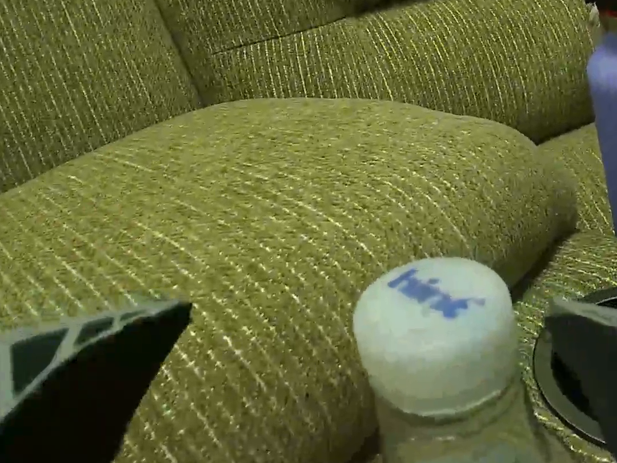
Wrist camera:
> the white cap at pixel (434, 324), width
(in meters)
0.032
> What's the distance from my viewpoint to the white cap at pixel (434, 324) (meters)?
0.109
